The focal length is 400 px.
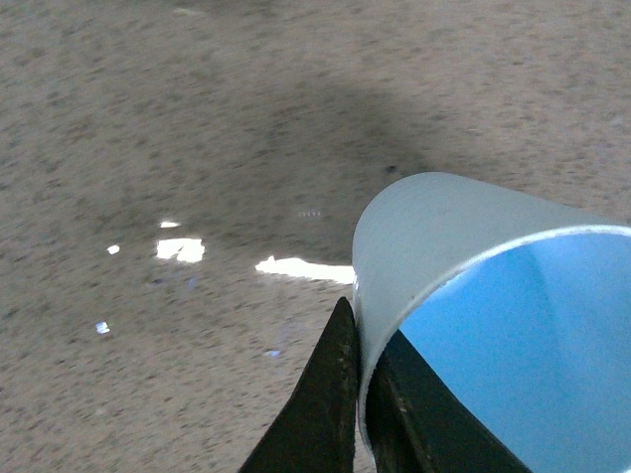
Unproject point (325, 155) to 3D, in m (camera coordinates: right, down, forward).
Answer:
(0.004, -0.035, 0.171)

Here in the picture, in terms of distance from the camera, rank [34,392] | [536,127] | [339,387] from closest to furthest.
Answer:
1. [339,387]
2. [34,392]
3. [536,127]

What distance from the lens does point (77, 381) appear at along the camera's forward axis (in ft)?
0.55

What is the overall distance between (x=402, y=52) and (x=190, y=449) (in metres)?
0.20

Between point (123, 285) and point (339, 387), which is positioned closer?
point (339, 387)

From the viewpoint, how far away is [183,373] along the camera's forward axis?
0.582 ft

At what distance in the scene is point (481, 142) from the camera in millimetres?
184

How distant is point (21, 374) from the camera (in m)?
0.16

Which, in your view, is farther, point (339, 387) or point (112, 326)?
point (112, 326)

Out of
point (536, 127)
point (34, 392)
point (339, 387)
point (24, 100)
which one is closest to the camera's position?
point (339, 387)

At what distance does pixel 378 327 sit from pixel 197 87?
0.406 ft

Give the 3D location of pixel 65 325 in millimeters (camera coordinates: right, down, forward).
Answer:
(-104, 37, 163)

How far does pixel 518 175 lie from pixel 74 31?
0.20 metres

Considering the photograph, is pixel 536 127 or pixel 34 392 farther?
pixel 536 127

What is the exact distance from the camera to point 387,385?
0.07 m

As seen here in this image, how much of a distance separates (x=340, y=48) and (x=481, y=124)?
0.241 feet

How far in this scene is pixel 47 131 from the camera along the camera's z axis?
0.15 meters

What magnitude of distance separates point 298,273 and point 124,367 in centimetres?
8.6

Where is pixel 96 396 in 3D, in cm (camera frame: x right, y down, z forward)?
(-9.6, 7.0, 17.2)

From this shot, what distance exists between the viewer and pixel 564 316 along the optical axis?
12.7 centimetres

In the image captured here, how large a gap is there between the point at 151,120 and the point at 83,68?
2.9 centimetres

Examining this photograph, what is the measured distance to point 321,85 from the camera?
165 millimetres

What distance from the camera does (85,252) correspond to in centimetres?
15.9
